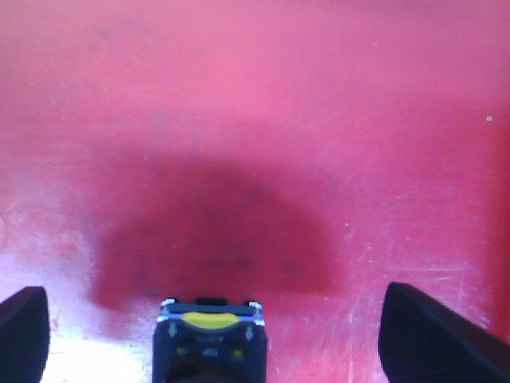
[request] In the wrist camera image, what side-to-side and up-down translation aligns the tool tip with the yellow-capped switch @ x=209, y=353?
[reply] left 0.002 m / down 0.004 m
